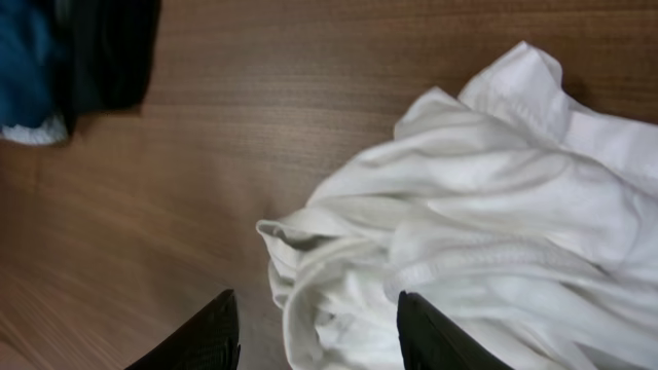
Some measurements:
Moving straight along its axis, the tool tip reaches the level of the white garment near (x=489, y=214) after six centimetres.
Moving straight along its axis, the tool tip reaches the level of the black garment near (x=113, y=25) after twenty-seven centimetres.
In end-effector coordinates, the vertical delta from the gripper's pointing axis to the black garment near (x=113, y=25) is eight centimetres up.
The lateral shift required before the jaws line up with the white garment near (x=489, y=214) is seven centimetres right.
